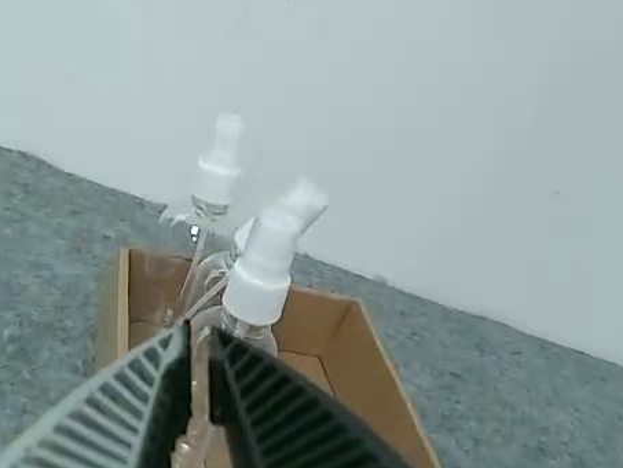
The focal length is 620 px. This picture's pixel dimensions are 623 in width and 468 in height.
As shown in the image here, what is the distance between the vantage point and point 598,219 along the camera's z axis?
1.790 ft

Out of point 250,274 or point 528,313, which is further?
point 528,313

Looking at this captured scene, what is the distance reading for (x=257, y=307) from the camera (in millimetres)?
225

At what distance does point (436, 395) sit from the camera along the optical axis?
0.40 meters

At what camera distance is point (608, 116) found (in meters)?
0.49

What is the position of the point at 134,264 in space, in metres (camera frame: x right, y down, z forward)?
(-0.093, 0.016, 0.318)

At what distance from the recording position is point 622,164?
51.9 cm

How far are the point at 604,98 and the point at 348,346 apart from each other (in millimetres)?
281

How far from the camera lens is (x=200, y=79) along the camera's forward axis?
18.07 inches

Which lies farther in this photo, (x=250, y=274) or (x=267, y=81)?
(x=267, y=81)

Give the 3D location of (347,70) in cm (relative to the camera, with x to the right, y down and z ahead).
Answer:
(2.6, -12.0, 46.2)

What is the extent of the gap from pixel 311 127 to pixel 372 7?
9.6cm

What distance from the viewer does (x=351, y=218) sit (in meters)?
0.52

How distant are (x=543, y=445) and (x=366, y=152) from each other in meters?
0.24

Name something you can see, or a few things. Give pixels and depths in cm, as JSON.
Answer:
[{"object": "box", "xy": [359, 348], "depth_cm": 36.7}, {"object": "capped bottles", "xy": [266, 266], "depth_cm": 22.2}]

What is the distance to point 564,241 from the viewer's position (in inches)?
21.83

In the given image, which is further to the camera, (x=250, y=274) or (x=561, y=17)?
(x=561, y=17)

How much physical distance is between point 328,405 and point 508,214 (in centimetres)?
46.2
